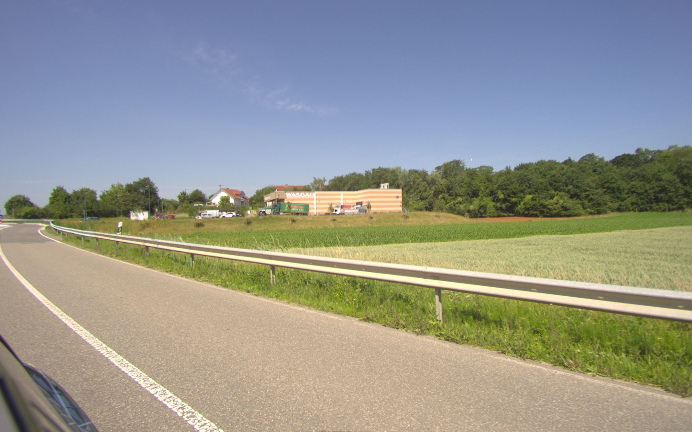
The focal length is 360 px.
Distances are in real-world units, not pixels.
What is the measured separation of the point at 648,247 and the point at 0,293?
28.3 meters

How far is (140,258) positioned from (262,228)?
2584 inches

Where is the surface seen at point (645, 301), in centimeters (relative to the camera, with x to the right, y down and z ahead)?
(824, 229, 972)

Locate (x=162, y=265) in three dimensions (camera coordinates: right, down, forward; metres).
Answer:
(-5.57, 1.55, 11.24)

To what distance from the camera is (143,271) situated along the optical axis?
35.7 feet

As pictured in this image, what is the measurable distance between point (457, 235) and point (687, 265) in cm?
3103

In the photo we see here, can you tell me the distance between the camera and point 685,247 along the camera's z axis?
64.4ft

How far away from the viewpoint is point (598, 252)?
756 inches

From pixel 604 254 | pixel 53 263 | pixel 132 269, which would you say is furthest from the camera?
pixel 604 254

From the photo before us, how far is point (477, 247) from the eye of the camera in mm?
24013

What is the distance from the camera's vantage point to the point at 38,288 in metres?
7.98

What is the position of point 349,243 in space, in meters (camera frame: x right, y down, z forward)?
(0.96, 2.86, 37.14)

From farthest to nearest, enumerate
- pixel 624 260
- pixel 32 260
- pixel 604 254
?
pixel 604 254 → pixel 624 260 → pixel 32 260

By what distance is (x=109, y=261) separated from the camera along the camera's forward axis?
13.4 meters

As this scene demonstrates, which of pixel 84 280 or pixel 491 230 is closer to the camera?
pixel 84 280

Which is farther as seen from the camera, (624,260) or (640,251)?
(640,251)

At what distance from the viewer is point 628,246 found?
20.9m

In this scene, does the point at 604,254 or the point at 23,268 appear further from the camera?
the point at 604,254

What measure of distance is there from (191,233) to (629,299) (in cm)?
7356

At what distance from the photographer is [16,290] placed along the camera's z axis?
7.79 metres

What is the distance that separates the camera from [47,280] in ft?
29.7

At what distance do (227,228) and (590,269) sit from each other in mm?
72379

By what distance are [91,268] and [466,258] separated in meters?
15.3
